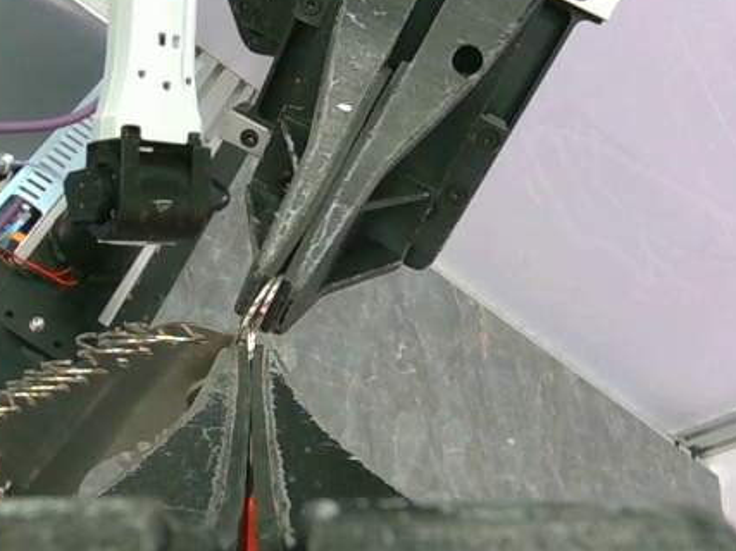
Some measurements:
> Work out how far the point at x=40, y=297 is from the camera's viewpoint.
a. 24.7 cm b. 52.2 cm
b. 52.2 cm
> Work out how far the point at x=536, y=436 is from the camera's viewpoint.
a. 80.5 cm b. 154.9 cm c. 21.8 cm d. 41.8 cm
a. 80.5 cm
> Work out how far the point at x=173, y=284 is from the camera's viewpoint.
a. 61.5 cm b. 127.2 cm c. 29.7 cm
a. 61.5 cm
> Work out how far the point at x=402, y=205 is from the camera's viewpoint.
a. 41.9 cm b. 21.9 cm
b. 21.9 cm
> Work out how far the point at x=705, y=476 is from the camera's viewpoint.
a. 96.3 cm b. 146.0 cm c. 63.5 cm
a. 96.3 cm
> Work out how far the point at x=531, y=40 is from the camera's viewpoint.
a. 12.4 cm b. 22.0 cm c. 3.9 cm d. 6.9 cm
b. 22.0 cm
